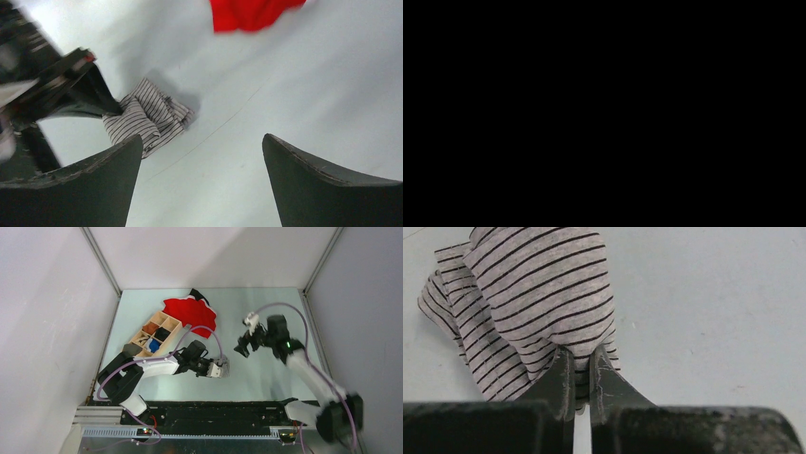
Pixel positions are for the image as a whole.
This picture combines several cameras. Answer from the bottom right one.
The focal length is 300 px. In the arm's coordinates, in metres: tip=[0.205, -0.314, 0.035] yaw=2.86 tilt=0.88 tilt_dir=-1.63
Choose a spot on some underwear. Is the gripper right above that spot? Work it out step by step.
Underwear: pixel (529, 286)
Going straight down, the gripper lands at: (597, 345)
Error right in the image ≈ -0.022 m
Error up in the image ≈ 0.032 m
Image right, in the arm's axes = (cos(yaw), sin(yaw)) = (cos(2.86), sin(2.86)) = (-0.961, 0.278)
Image up, in the arm's axes = (-sin(yaw), cos(yaw)) = (-0.278, -0.961)
Move = error right * image right + error up * image up = -0.022 * (-0.961, 0.278) + 0.032 * (-0.278, -0.961) = (0.012, -0.037) m
New position = tip + move = (0.205, -0.314) + (0.012, -0.037) = (0.217, -0.351) m
Length of the move = sqrt(0.012^2 + (-0.037)^2) = 0.039 m
Lined up (within 0.02 m)? 0.039 >= 0.02, so no
